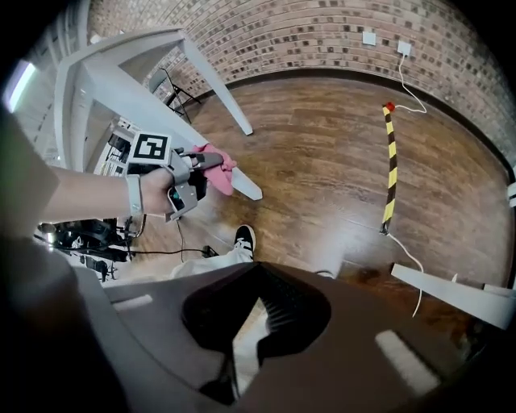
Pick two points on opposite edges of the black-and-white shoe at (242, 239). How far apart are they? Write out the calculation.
Actual span ≈ 10.3 cm
Endpoints: (234, 238), (255, 242)
Apparent span = √((255 - 234)² + (242 - 238)²) = 21 px
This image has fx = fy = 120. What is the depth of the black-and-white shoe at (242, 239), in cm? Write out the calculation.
Depth = focal length × actual span / apparent span = 120 × 10.3 / 21 = 58.9 cm
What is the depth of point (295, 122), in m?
0.691
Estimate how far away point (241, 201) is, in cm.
70.3
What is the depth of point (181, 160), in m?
0.184
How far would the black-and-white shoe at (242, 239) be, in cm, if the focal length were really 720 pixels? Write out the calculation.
Depth = focal length × actual span / apparent span = 720 × 10.3 / 21 = 353.1 cm
